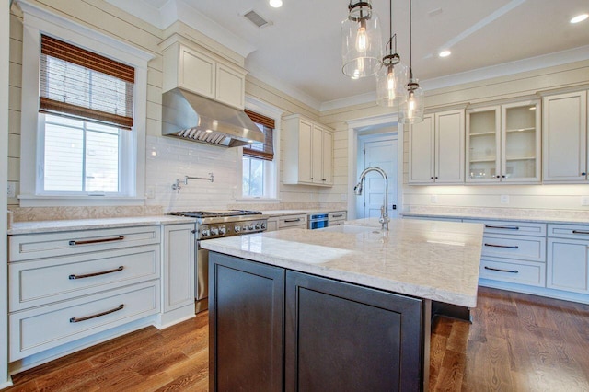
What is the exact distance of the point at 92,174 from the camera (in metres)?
2.51

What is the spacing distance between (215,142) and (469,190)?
140 inches

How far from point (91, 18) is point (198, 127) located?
1222 mm

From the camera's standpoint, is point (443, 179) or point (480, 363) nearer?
point (480, 363)

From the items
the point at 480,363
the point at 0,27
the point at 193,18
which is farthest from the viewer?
the point at 193,18

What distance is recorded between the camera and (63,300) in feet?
6.23

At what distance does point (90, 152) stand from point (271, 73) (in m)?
2.62

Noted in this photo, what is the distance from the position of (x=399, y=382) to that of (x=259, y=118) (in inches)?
150

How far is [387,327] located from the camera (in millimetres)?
833

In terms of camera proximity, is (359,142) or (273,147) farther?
(359,142)

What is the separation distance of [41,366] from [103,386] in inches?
21.7

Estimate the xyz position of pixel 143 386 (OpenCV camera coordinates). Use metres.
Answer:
(-0.89, 1.12, 1.69)

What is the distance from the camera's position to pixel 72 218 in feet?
7.57

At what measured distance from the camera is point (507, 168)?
3.73 metres

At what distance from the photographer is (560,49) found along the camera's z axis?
3434 millimetres

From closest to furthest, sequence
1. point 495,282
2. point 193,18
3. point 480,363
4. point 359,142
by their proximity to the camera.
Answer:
point 480,363 → point 193,18 → point 495,282 → point 359,142

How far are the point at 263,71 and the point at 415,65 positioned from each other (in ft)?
6.85

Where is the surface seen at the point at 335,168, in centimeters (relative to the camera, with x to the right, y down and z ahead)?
(76, -50, 530)

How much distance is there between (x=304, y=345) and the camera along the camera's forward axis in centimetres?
103

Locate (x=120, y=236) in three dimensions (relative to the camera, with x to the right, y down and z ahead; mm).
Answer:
(-1303, 306, 2135)

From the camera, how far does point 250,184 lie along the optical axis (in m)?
4.16

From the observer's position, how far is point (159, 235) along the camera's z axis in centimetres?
238

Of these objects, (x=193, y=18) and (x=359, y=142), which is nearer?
(x=193, y=18)
